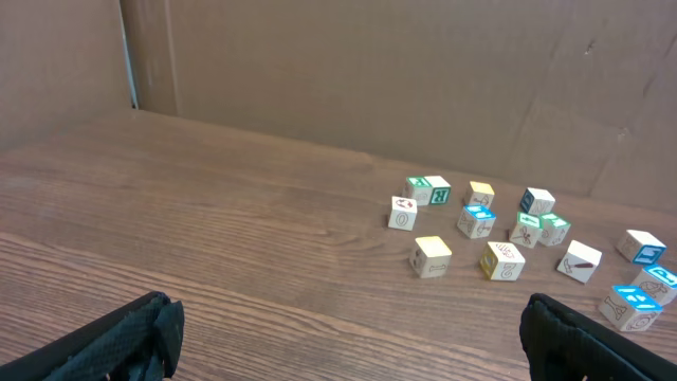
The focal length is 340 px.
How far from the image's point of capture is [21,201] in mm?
387

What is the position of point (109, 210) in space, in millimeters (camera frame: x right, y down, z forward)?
(-264, 21, 392)

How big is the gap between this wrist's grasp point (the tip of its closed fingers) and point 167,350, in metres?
0.05

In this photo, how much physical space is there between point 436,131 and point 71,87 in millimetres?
648

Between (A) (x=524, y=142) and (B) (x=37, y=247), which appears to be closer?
(B) (x=37, y=247)

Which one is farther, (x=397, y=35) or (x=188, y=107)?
(x=188, y=107)

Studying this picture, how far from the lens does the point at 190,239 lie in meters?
0.37

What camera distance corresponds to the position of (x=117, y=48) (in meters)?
0.68

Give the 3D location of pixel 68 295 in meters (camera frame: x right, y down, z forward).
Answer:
(-0.228, 0.088, 0.286)

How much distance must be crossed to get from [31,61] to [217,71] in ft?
0.91

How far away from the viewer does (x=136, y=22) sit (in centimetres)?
65.6

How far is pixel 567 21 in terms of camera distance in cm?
47.9

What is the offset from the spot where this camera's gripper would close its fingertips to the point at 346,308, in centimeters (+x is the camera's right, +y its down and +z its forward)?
(0.8, 7.3, 21.7)

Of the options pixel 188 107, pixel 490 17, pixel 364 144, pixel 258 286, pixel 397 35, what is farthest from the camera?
pixel 188 107

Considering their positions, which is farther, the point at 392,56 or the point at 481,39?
the point at 392,56

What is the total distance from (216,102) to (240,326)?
52.5cm

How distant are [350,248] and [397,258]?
0.173 ft

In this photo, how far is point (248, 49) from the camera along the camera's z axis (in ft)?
2.03

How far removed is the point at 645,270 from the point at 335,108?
0.49 m

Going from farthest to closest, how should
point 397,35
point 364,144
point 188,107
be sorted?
point 188,107
point 364,144
point 397,35

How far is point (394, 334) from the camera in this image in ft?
0.96

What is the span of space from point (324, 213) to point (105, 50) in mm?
562

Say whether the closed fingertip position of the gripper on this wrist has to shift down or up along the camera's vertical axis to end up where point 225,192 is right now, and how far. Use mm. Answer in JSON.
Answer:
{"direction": "up", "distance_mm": 33}

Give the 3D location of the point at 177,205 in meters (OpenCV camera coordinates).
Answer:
(-0.197, 0.017, 0.417)

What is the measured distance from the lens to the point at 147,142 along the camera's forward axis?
55.9 cm

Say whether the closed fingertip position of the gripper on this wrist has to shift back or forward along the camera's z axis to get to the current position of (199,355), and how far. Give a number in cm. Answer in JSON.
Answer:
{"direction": "forward", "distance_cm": 16.1}

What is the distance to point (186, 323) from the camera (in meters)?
0.28
